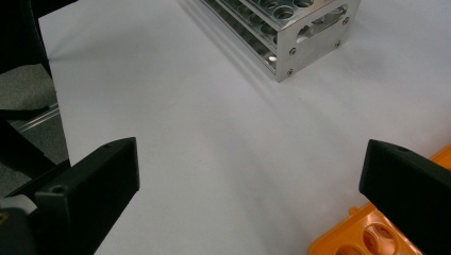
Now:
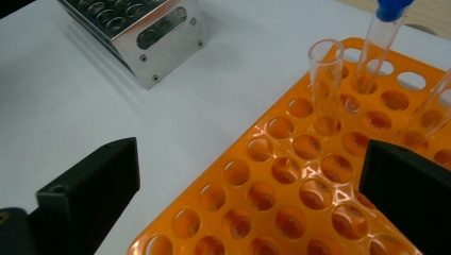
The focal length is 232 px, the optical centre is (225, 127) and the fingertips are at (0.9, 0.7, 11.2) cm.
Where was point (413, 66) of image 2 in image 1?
out of view
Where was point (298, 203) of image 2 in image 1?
out of view
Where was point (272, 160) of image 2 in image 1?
out of view
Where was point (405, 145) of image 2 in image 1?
out of view
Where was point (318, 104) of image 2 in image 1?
out of view
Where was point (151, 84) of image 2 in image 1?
[284, 77]
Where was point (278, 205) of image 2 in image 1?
out of view
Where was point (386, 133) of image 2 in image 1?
out of view
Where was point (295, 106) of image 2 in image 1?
out of view
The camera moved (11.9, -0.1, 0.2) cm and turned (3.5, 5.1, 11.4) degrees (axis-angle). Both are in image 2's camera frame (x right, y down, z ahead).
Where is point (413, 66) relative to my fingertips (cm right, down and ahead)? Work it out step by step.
Same point in image 1: out of view, so can't triangulate
Depth by eye ≈ 16.9 cm
Right of the camera = (x - centre x) × depth / focal length = (413 - 225) × 16.9 / 232 = 13.7 cm
Down from the camera = (y - centre y) × depth / focal length = (66 - 127) × 16.9 / 232 = -4.4 cm
Offset = (right, down, depth) - fingertips = (13.7, -4.4, 16.9) - (0.9, 0.7, 11.2) = (12.8, -5.1, 5.7) cm
Between the fingers? no
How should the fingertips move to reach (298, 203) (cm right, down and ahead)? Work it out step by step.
Same point in image 1: out of view, so can't triangulate
Depth by eye ≈ 13.7 cm
Right of the camera = (x - centre x) × depth / focal length = (298 - 225) × 13.7 / 232 = 4.3 cm
Down from the camera = (y - centre y) × depth / focal length = (203 - 127) × 13.7 / 232 = 4.5 cm
Offset = (right, down, depth) - fingertips = (4.3, 4.5, 13.7) - (0.9, 0.7, 11.2) = (3.4, 3.8, 2.5) cm
Between the fingers? no
